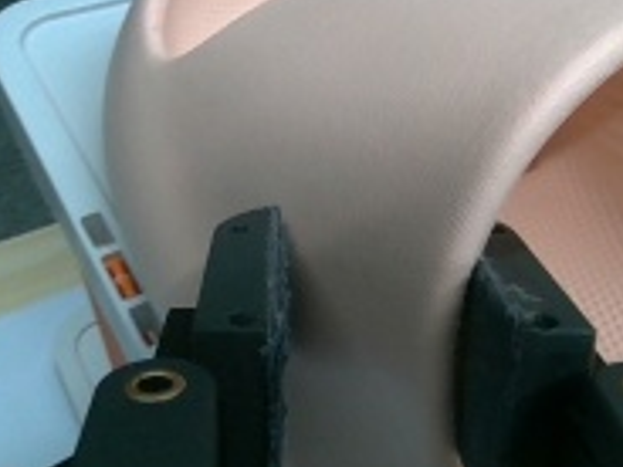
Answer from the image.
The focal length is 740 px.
Query: Need depth of pixel (435, 340) from the camera. In centimeters, please.
Result: Roughly 8.7 centimetres.
Query: Check: pixel (174, 103) nearer than 36 centimetres to camera?
Result: Yes.
Query: Under 20 centimetres from the camera, pixel (540, 370)?
Result: Yes.
Query: Can you tell how far pixel (130, 109) is from the camera, in centimeters?
Result: Roughly 15.9 centimetres.
Query: Report the depth value at pixel (401, 96). In centimeters, please.
Result: Roughly 9.3 centimetres.
